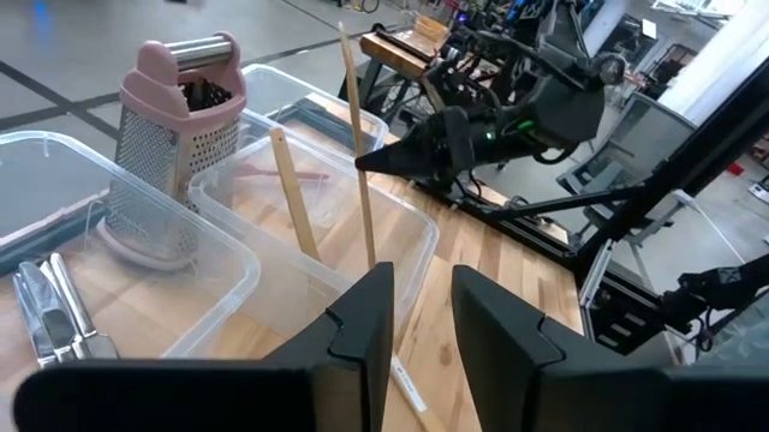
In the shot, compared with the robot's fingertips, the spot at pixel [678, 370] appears lower.
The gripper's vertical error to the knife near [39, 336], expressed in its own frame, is 0.17 m down.
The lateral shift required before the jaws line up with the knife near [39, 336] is 0.34 m to the left.
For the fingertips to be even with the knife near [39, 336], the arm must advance 0.20 m.
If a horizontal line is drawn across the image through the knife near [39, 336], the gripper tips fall above it.
